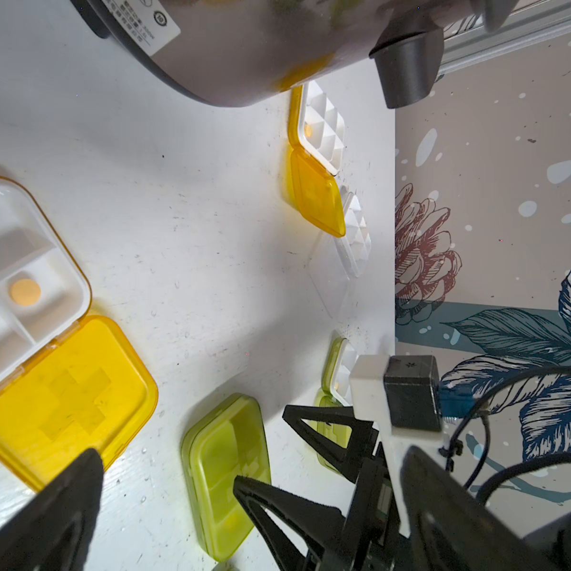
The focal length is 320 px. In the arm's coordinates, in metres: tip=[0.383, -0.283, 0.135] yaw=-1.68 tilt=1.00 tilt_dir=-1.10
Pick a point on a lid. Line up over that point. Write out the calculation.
Lid: at (78, 403)
Spot straight below the gripper: (73, 386)
Gap right in the picture ≈ 0.003 m
Gap up in the picture ≈ -0.009 m
Picture right, in the arm's axes = (cos(yaw), sin(yaw)) = (cos(-1.68), sin(-1.68)) = (-0.109, -0.994)
Picture up, in the arm's axes = (-sin(yaw), cos(yaw)) = (0.994, -0.109)
Move = gap right * picture right + gap up * picture up = 0.003 * (-0.109, -0.994) + (-0.009) * (0.994, -0.109) = (-0.009, -0.002) m
Goal = tip + move = (0.383, -0.283) + (-0.009, -0.002) = (0.374, -0.285) m
Length of the move = sqrt((-0.009)^2 + (-0.002)^2) = 0.009 m
Lined up already (within 0.02 m)? 0.009 < 0.02, so yes
